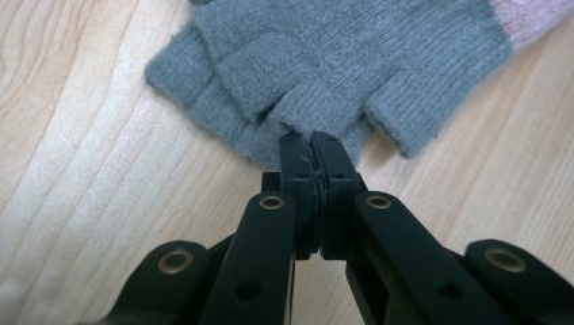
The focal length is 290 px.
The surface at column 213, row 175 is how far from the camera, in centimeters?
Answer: 11.7 centimeters.
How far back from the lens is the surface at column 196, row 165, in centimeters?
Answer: 11.7 centimeters.
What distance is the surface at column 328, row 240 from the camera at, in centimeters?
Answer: 8.4 centimeters.
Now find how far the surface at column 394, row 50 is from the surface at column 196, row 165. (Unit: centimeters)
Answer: 9.5 centimeters.
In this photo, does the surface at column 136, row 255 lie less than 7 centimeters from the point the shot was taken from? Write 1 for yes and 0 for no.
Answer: 0
